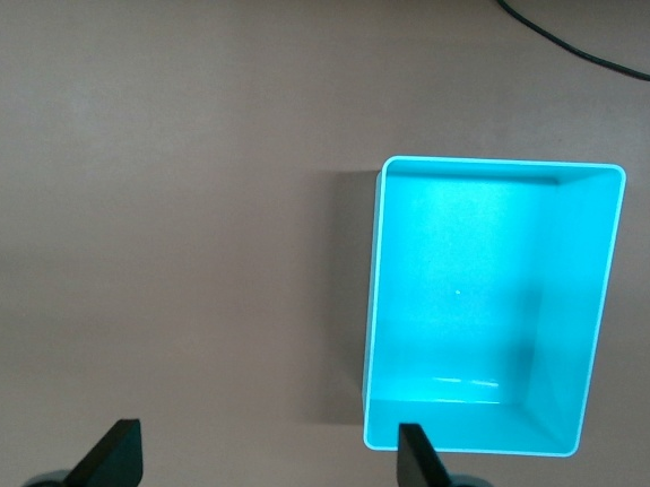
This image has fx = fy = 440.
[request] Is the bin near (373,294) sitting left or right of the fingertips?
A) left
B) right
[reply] B)
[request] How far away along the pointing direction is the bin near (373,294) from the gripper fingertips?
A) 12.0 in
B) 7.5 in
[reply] A)
